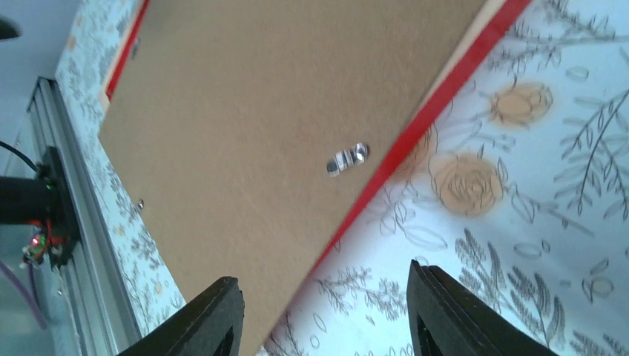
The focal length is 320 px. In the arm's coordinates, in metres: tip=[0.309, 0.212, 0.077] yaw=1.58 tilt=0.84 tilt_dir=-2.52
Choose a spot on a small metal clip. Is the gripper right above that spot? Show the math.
Small metal clip: at (350, 157)
Spot straight below the gripper: (404, 277)
Offset right in the picture ≈ -0.014 m
Offset up in the picture ≈ 0.055 m
Picture right, in the arm's axes = (cos(yaw), sin(yaw)) = (cos(1.58), sin(1.58)) = (-0.009, 1.000)
Picture up, in the arm's axes = (-sin(yaw), cos(yaw)) = (-1.000, -0.009)
Move = offset right × picture right + offset up × picture up = -0.014 × (-0.009, 1.000) + 0.055 × (-1.000, -0.009) = (-0.055, -0.014) m
Goal = tip + move = (0.309, 0.212) + (-0.055, -0.014) = (0.254, 0.198) m
Distance to move = √((-0.055)² + (-0.014)²) = 0.057 m
Lined up (within 0.02 m)? 0.057 ≥ 0.02, so no
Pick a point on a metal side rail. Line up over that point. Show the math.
Metal side rail: at (107, 330)
Spot straight below the gripper: (404, 277)
Offset right in the picture ≈ -0.310 m
Offset up in the picture ≈ -0.065 m
Picture right, in the arm's axes = (cos(yaw), sin(yaw)) = (cos(1.58), sin(1.58)) = (-0.009, 1.000)
Picture up, in the arm's axes = (-sin(yaw), cos(yaw)) = (-1.000, -0.009)
Move = offset right × picture right + offset up × picture up = -0.310 × (-0.009, 1.000) + (-0.065) × (-1.000, -0.009) = (0.068, -0.309) m
Goal = tip + move = (0.309, 0.212) + (0.068, -0.309) = (0.377, -0.097) m
Distance to move = √(0.068² + (-0.309)²) = 0.316 m
Lined up already (within 0.02 m)? 0.316 ≥ 0.02, so no
